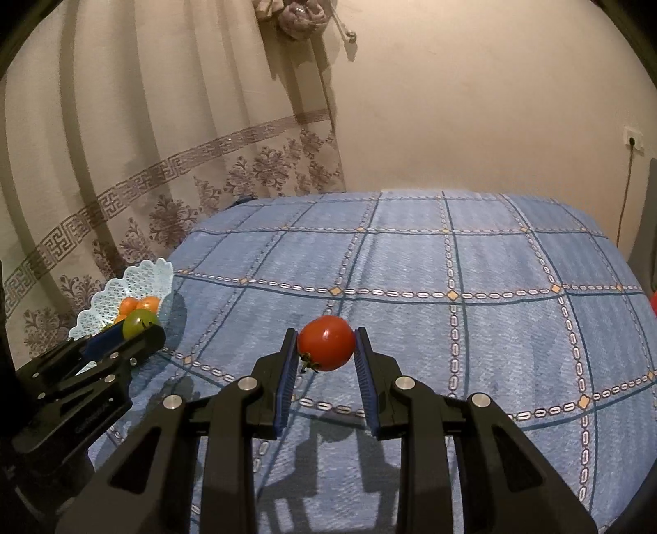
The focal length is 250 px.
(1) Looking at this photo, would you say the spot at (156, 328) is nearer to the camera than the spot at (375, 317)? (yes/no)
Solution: Yes.
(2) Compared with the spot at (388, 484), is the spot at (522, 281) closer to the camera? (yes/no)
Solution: No.
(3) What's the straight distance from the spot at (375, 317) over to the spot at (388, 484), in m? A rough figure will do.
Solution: The direct distance between the spot at (375, 317) and the spot at (388, 484) works out to 0.16 m.
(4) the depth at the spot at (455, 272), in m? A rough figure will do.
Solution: The spot at (455, 272) appears at a camera distance of 0.26 m.
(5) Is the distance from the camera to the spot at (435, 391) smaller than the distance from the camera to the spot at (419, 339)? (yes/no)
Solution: Yes.
